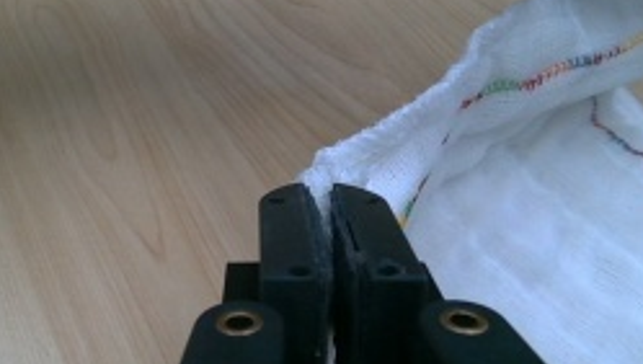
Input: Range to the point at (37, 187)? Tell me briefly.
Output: Approximately 0.203 m.
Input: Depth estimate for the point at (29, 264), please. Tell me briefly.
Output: Maybe 0.185 m.
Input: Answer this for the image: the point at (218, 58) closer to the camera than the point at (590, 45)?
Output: No
